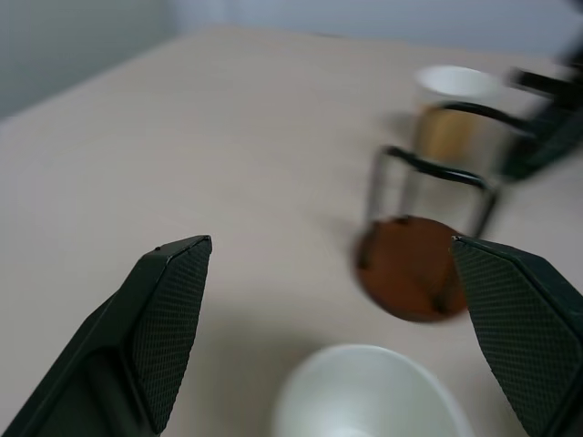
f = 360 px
<question>Find the depth of the spot at (335, 263).
1. 0.068 metres
2. 0.144 metres
3. 0.305 metres
4. 0.644 metres</question>
<answer>3. 0.305 metres</answer>
<question>Is the distance from the camera to the spot at (556, 85) smaller than the distance from the camera to the spot at (567, 410)?
1. Yes
2. No</question>
<answer>2. No</answer>
<question>Need to know if the spot at (546, 390) is further from the camera than the spot at (346, 299).
1. No
2. Yes</question>
<answer>1. No</answer>
